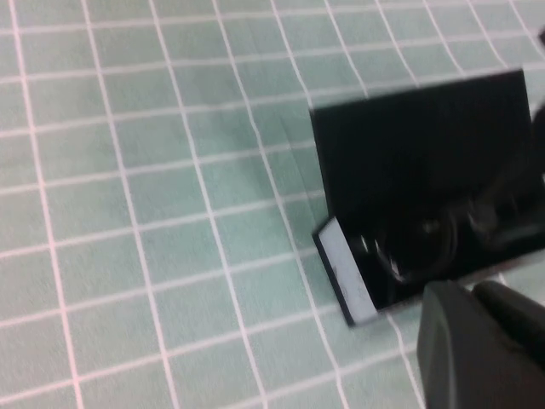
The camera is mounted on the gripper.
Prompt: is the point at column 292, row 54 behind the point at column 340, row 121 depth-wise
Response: yes

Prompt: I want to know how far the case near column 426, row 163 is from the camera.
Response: 0.326 metres

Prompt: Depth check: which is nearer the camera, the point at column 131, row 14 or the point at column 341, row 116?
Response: the point at column 341, row 116

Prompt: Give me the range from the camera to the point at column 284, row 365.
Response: 0.307 metres

